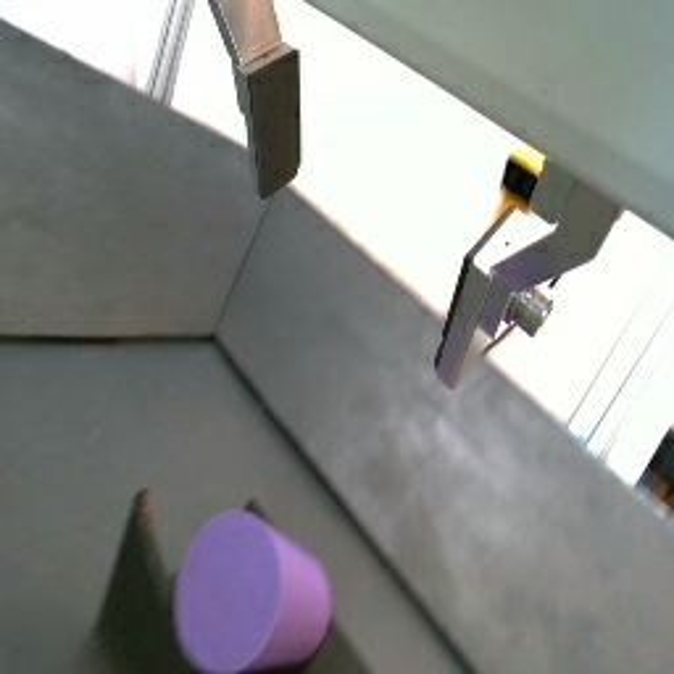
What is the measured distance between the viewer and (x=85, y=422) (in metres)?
0.319

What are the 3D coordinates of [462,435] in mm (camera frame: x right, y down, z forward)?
(135, 73, 419)

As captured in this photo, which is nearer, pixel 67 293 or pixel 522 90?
pixel 522 90

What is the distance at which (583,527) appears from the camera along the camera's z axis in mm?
371

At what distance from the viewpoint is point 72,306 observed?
1.216 ft

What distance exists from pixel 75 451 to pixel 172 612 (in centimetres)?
15.7

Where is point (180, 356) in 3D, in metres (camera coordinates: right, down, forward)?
(-0.162, 0.014, 0.447)

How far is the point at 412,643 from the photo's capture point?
1.081 feet

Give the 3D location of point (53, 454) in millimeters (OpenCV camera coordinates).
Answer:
(-192, 60, 285)

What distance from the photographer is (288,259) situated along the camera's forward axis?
1.775ft

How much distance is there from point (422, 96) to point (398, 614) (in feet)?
1.658

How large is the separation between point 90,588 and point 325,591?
136mm

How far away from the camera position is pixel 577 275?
0.490m

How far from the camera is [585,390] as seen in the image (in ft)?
1.579

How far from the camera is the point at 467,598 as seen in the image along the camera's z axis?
35.3 centimetres

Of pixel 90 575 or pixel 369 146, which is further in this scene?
pixel 369 146

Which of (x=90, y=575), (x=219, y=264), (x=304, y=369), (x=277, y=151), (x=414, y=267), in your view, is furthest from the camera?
(x=414, y=267)

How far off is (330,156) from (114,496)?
508 mm

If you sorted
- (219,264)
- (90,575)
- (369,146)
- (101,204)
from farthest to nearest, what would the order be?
(369,146)
(219,264)
(101,204)
(90,575)

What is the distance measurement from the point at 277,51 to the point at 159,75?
2.960 feet

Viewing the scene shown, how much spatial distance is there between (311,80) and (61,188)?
0.440 meters

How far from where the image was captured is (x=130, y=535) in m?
0.203

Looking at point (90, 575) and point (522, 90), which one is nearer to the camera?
point (522, 90)
